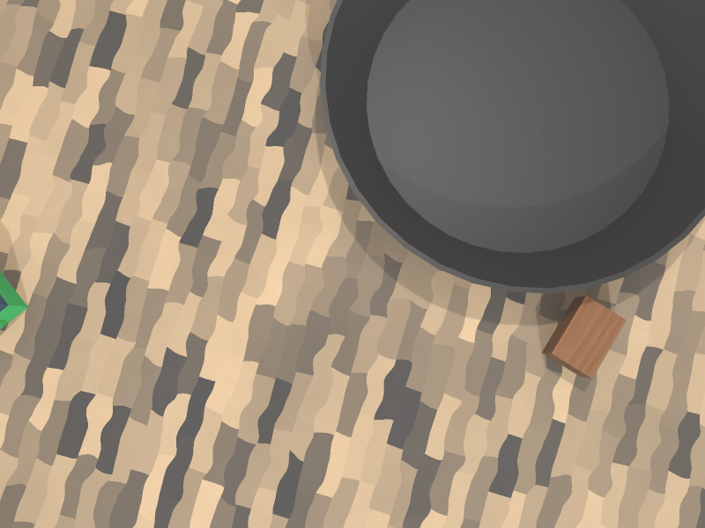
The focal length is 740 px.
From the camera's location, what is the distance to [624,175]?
45.1 centimetres

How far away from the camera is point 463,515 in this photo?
1.425 ft

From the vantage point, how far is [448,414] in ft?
1.443

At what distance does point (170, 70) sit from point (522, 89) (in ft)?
0.712

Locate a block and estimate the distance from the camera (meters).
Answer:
[583, 336], 0.423 meters

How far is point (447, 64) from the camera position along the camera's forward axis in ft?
1.500

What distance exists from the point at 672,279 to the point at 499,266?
0.370 ft

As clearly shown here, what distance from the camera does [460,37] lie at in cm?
45.9

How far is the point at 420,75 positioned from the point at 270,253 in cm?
14.3

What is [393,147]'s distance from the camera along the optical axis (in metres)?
0.452

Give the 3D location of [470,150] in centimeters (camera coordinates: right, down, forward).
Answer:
(7.2, -6.9, 45.2)

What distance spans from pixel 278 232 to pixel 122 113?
0.400 feet

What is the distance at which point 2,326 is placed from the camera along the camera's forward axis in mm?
439

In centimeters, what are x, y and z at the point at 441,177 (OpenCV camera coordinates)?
(5.4, -5.3, 45.0)

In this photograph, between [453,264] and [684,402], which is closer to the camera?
[453,264]

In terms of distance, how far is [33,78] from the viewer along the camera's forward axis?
0.458 metres

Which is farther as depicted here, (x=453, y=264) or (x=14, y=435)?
(x=14, y=435)
